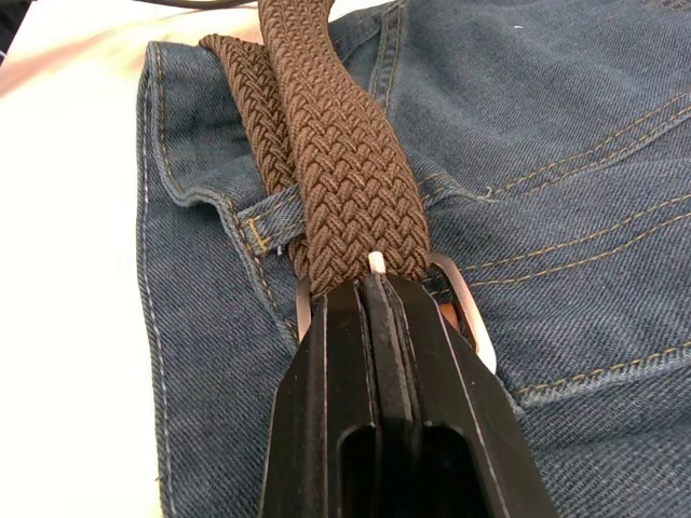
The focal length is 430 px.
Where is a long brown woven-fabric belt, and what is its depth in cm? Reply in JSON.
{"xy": [320, 135], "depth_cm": 10.9}
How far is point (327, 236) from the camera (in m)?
0.097
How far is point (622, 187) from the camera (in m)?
0.118
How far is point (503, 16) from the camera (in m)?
0.200
